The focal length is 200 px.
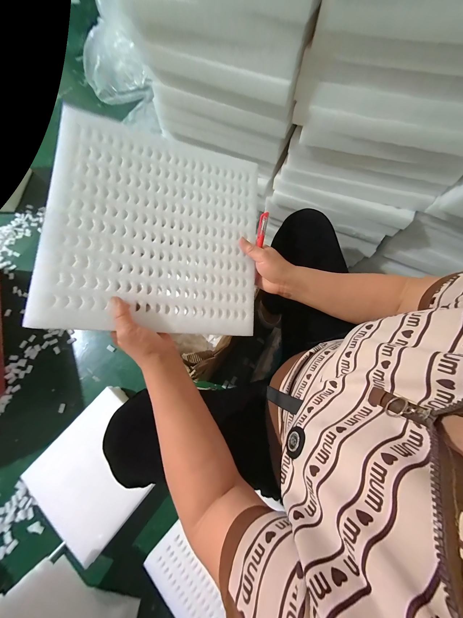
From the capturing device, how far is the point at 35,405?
74.8cm

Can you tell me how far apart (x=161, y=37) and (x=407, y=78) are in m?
0.421

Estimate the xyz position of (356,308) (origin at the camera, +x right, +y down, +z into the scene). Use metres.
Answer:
(0.217, 0.000, 0.352)

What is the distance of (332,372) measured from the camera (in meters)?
0.276

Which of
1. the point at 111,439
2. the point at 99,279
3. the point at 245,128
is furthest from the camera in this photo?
the point at 245,128

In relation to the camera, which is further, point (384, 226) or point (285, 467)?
point (384, 226)

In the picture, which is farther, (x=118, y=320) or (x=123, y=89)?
(x=123, y=89)

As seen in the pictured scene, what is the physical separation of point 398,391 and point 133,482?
0.418 m

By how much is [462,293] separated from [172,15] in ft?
1.956

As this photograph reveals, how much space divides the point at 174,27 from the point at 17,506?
128.1 centimetres

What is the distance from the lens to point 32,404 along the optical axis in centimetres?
74.7

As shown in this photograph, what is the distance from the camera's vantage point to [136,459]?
1.156 feet

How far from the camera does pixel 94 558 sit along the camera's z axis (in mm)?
582

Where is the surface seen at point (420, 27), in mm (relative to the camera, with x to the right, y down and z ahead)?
(271, -403, 290)

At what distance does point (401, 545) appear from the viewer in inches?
5.04

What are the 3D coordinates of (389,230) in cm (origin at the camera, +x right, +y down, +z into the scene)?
(39.8, -19.8, 50.8)

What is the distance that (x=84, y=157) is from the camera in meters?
0.314

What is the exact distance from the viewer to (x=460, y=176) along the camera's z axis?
1.286 ft

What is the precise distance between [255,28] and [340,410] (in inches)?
22.76

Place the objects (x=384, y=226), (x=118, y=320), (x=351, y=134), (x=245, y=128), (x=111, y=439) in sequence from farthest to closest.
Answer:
1. (x=384, y=226)
2. (x=245, y=128)
3. (x=351, y=134)
4. (x=111, y=439)
5. (x=118, y=320)

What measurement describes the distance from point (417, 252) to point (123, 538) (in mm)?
1247

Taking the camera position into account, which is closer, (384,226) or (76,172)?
(76,172)

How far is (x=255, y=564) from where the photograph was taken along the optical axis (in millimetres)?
170
